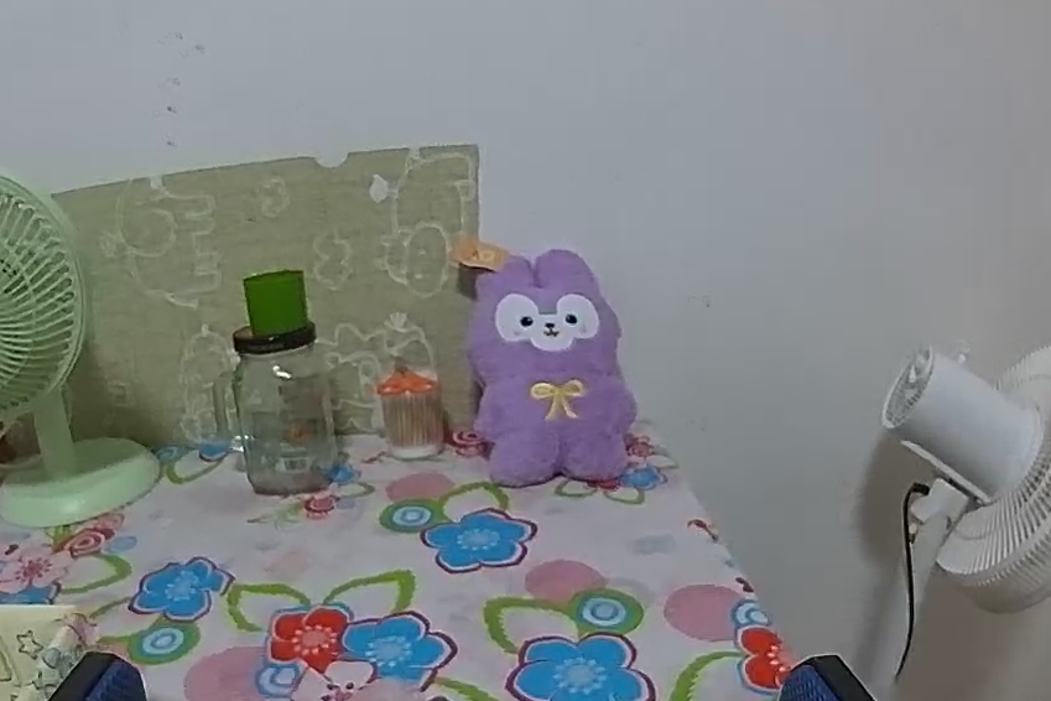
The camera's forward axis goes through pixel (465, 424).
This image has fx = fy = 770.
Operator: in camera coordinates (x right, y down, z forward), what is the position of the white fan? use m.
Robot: [0.543, 0.014, 0.574]
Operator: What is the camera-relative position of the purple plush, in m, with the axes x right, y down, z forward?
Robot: [0.076, -0.025, 0.623]
